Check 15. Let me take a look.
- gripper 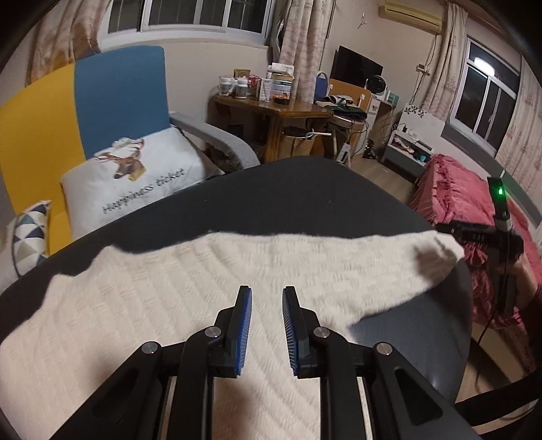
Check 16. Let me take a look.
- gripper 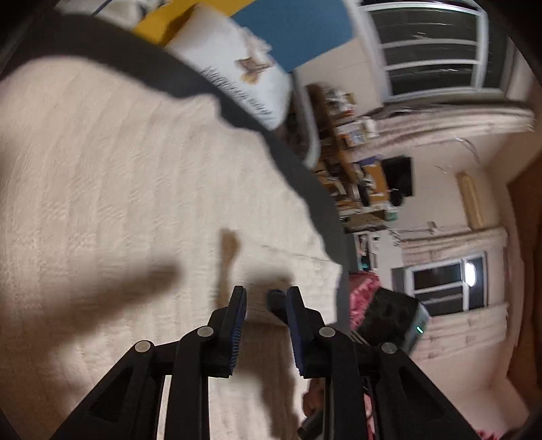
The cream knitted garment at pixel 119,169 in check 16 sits 106 mm from the camera.
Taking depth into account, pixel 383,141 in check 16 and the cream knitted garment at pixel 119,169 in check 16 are 1678 mm apart.
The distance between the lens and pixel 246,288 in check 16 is 201 mm.
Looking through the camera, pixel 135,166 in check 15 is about 504 mm away.
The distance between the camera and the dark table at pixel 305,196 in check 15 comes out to 365 mm.
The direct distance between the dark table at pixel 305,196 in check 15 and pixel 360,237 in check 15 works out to 123 mm.
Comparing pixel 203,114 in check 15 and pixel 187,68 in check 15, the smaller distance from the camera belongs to pixel 187,68 in check 15.
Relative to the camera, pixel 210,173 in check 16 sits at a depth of 179 mm.
